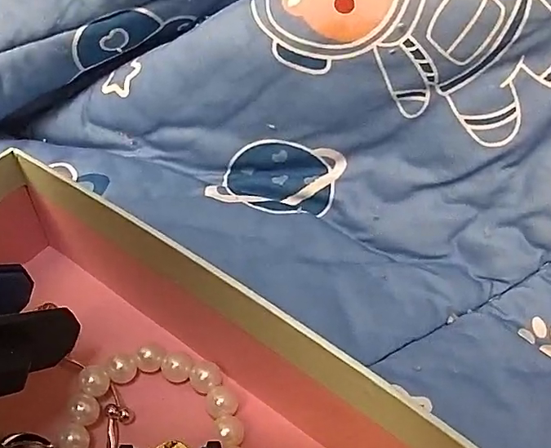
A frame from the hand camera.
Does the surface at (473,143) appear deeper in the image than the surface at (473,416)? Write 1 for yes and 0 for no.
1

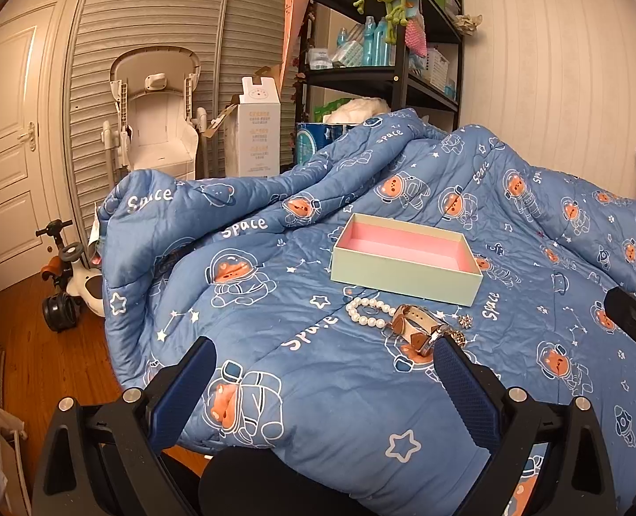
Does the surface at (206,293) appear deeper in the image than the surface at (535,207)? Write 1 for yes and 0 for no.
0

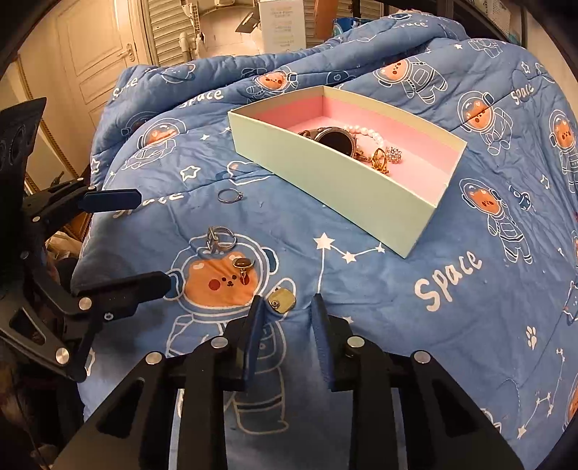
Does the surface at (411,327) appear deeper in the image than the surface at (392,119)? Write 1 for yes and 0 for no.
0

